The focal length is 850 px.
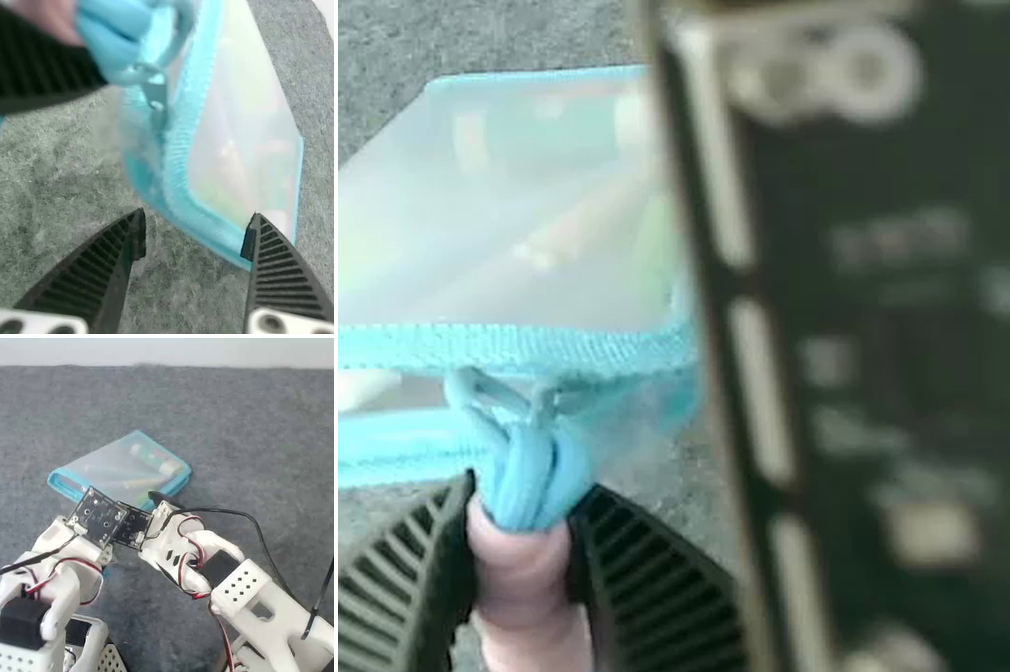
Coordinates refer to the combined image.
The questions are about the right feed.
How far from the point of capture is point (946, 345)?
0.063 meters

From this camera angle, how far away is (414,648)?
8.6cm

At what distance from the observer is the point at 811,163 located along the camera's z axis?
2.36 inches

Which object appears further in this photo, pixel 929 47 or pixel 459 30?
pixel 459 30

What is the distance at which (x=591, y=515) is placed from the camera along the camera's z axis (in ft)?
0.384

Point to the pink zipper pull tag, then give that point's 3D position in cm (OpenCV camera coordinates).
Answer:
(525, 608), at (-2.0, 3.8, 11.5)

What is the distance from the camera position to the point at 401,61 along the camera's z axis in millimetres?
344

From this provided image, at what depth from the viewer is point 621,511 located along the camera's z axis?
0.116 metres

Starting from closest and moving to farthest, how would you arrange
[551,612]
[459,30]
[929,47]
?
1. [929,47]
2. [551,612]
3. [459,30]

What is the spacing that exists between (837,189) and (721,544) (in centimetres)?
20.4

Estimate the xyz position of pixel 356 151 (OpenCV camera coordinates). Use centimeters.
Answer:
(-12.8, -7.5, 33.2)

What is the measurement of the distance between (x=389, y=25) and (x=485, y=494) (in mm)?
297

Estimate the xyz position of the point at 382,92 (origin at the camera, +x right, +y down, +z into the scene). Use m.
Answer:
(-0.119, -0.100, 0.340)

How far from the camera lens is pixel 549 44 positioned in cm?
32.8

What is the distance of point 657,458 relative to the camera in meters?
0.263

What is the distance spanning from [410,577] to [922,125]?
7.7 centimetres

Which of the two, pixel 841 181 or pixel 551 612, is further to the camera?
pixel 551 612

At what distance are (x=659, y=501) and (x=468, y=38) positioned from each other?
204 millimetres
